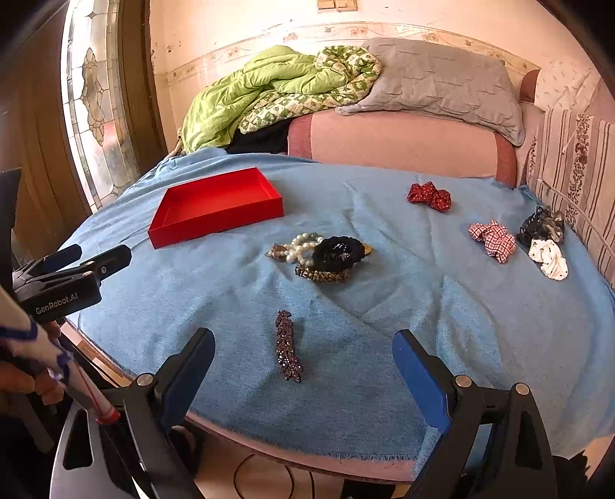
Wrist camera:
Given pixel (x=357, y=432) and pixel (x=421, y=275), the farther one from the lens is pixel (x=421, y=275).
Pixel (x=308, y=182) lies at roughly 53 cm from the camera.
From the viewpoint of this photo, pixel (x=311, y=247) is 28 cm away.
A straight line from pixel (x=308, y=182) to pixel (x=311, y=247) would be 31 cm long.
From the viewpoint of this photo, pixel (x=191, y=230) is 35 cm away.
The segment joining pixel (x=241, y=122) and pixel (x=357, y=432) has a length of 95 cm.
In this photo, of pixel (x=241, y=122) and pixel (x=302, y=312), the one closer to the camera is pixel (x=302, y=312).
